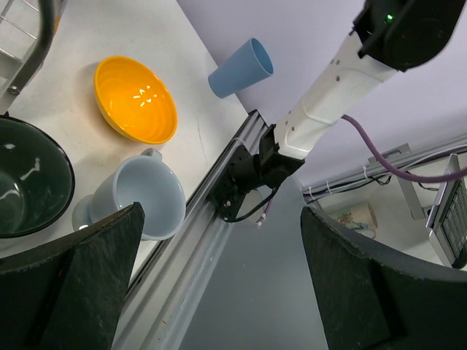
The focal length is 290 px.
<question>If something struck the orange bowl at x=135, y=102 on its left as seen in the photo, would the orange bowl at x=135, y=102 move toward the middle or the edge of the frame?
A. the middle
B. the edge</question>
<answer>A</answer>
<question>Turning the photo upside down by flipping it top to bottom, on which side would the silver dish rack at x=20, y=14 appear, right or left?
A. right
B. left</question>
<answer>B</answer>
